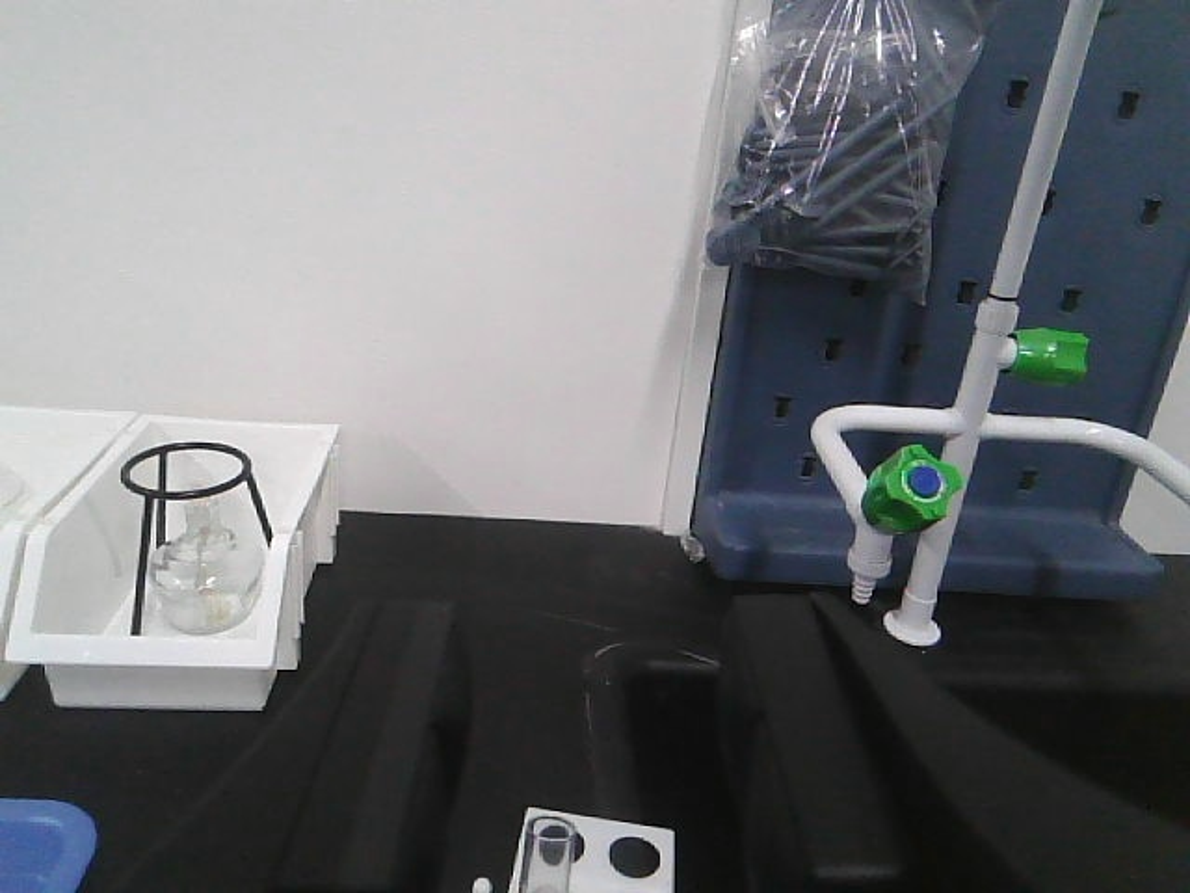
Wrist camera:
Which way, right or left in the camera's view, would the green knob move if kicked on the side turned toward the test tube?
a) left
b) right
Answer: b)
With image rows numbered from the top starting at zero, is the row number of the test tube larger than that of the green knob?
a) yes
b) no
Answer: a)
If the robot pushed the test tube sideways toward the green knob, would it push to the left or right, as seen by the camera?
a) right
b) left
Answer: a)
